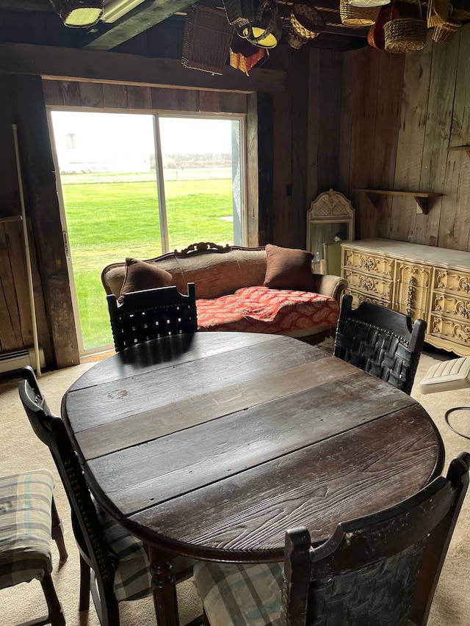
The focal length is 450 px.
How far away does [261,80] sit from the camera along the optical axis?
4191 mm

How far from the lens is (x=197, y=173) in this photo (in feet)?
14.2

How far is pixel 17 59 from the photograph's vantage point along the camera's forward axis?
10.3ft

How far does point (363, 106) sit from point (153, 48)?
2160 millimetres

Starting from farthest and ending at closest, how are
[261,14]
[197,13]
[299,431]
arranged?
[197,13] > [261,14] > [299,431]

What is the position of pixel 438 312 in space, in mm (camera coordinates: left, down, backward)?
(-1614, -6, -3609)

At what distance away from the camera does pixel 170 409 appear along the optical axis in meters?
1.60

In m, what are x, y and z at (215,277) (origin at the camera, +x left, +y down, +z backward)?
(0.17, -0.31, -3.91)

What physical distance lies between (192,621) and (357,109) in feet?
15.1

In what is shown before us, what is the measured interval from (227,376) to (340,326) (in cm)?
65

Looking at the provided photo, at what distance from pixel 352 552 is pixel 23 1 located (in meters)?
3.73

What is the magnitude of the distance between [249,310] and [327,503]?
243cm

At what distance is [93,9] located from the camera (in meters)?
2.08

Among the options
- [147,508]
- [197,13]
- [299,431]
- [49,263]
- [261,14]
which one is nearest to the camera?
[147,508]

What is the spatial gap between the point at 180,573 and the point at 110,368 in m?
0.90

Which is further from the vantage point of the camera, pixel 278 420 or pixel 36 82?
pixel 36 82

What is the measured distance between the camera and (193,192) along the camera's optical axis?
435 centimetres

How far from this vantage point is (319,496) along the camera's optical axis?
1.15 meters

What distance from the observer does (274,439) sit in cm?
140

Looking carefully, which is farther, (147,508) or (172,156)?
(172,156)

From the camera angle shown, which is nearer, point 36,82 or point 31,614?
point 31,614

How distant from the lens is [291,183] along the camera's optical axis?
4.69 metres

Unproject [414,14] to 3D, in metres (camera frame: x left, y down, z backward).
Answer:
(-1.41, -2.35, -3.58)
